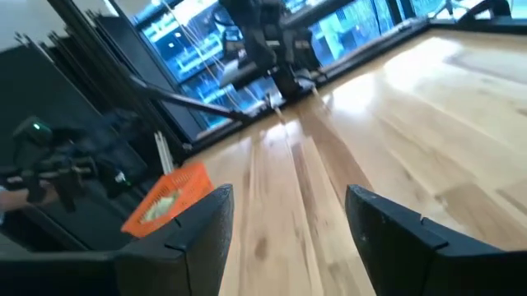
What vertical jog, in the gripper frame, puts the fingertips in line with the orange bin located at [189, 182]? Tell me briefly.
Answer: Move the gripper 174 millimetres down.
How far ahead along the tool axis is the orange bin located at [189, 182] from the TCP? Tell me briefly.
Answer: I'd say 341 millimetres.
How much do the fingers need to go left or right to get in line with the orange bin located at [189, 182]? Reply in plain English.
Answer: 153 millimetres left to line up with the orange bin located at [189, 182].
